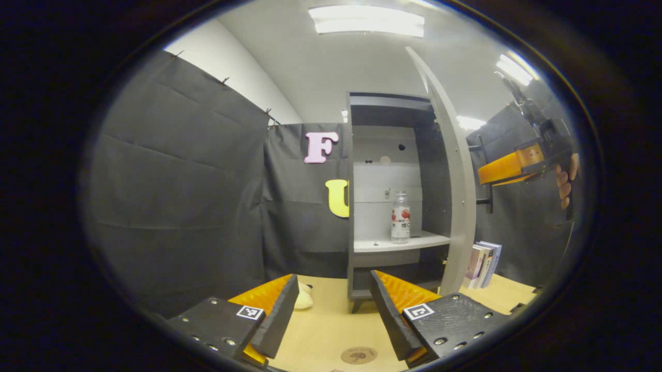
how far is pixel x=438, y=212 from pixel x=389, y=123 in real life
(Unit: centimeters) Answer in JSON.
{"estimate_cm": 56.8}
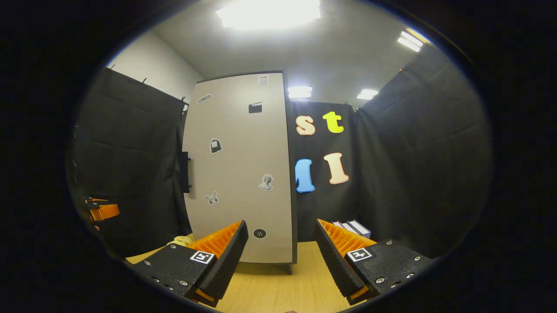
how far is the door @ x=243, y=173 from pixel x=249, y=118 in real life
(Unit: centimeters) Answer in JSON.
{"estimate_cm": 18.5}
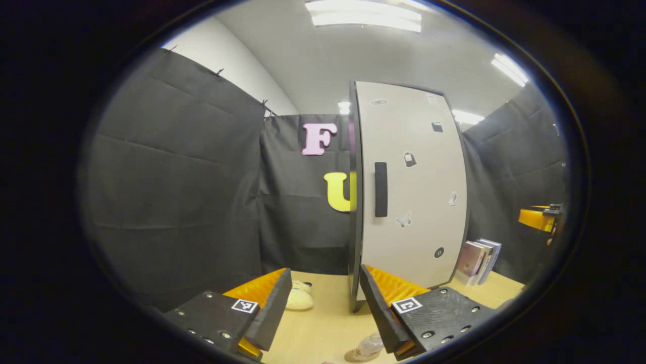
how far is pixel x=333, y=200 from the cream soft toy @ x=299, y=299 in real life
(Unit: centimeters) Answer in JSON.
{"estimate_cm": 83.1}
